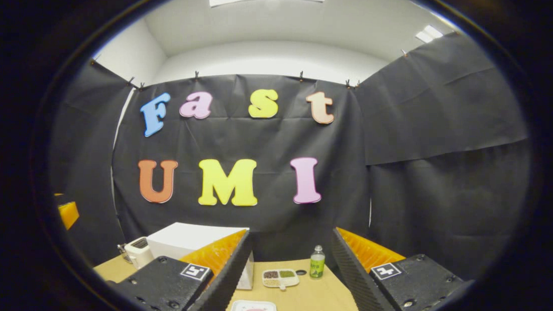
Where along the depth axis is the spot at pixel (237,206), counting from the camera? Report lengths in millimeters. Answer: 857
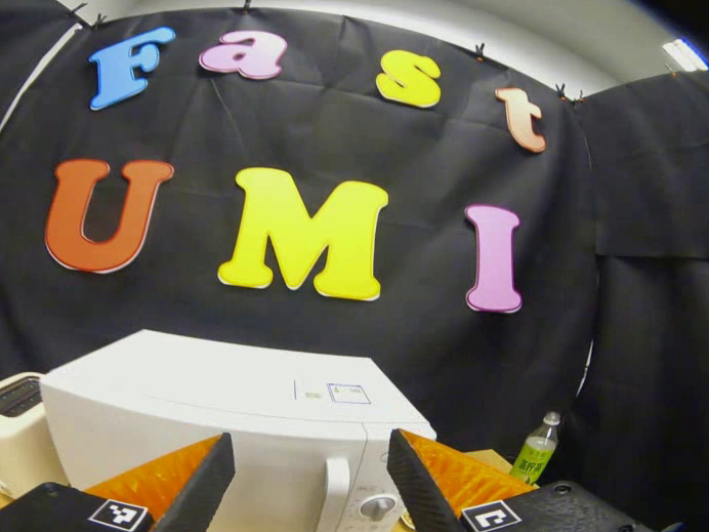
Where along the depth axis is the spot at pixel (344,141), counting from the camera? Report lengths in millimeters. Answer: 688
